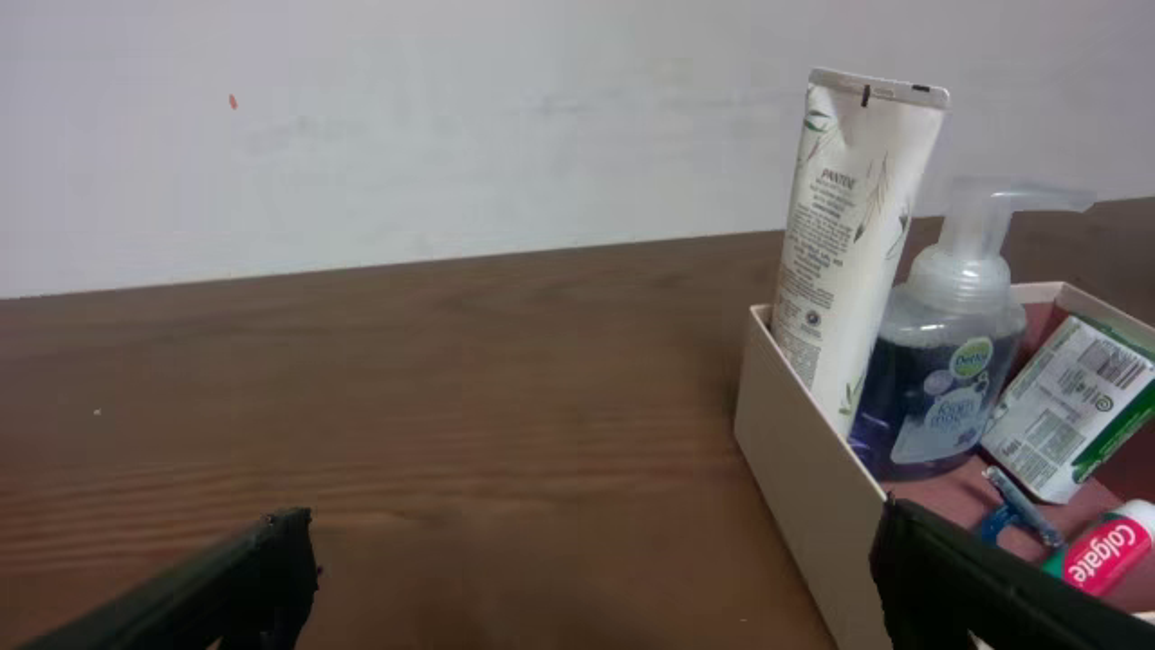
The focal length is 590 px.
Let's figure out how wide the white tube at (872,123) is. Give it in millimeters. A rough figure will do. 51 millimeters
Is it the white tube at (872,123) or the bottle at (951,327) that's farther from the camera? The bottle
How far would I have to move to get from the bottle at (951,327) to the white tube at (872,123) in a straight line? Give it in millimeters. A rough figure will do. 110 millimeters
Longest side of the white tube at (872,123) — how long? Give it in millimeters. A rough figure will do. 131 millimeters
